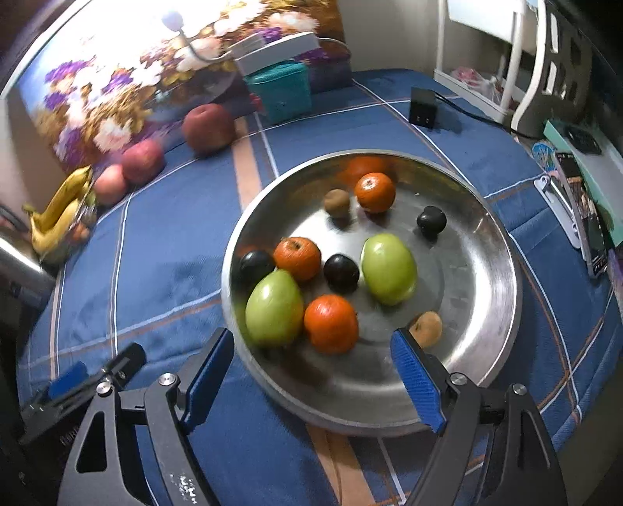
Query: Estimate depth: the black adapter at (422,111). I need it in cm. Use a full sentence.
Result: Judging by eye, the black adapter at (422,111) is 24.6 cm from the camera.
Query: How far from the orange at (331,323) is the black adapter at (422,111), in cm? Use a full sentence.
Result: In the real scene, the black adapter at (422,111) and the orange at (331,323) are separated by 30.0 cm, point to point.
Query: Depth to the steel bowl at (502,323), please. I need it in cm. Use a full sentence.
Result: The steel bowl at (502,323) is at a depth of 13.0 cm.
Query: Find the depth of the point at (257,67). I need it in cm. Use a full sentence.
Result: The estimated depth of the point at (257,67) from the camera is 23.4 cm.
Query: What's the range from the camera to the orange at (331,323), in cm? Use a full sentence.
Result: The distance between the lens and the orange at (331,323) is 14.3 cm.
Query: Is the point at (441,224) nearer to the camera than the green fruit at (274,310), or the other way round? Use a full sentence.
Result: Of the green fruit at (274,310) and the point at (441,224), the camera is closer to the green fruit at (274,310).
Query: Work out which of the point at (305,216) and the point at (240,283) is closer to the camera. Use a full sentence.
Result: Of the point at (305,216) and the point at (240,283), the camera is closer to the point at (240,283).
